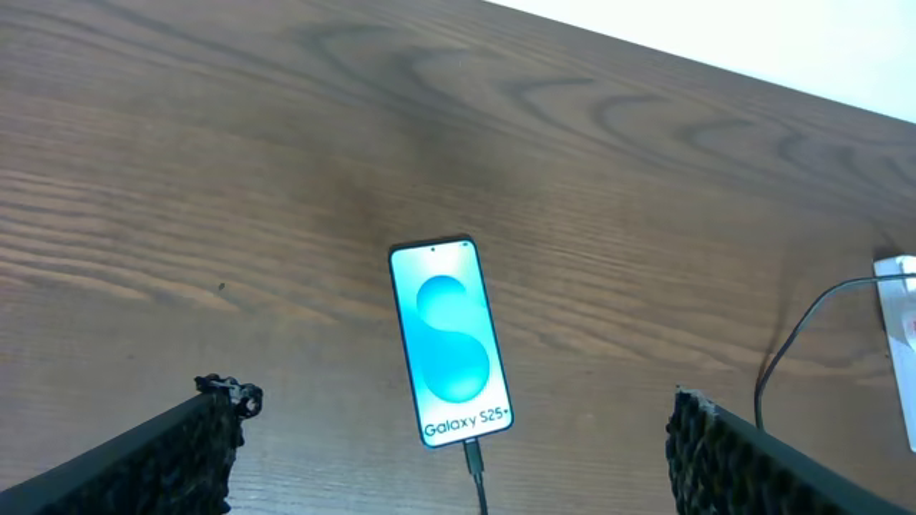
To line the gripper up with the charger at (470, 465) in its own frame, it must move 23.0 cm down.
The along-axis distance from the fingertips to the phone at (451, 344) works out to 23.5 cm.
The approach depth from the fingertips to the charger at (470, 465) is about 18.0 cm.
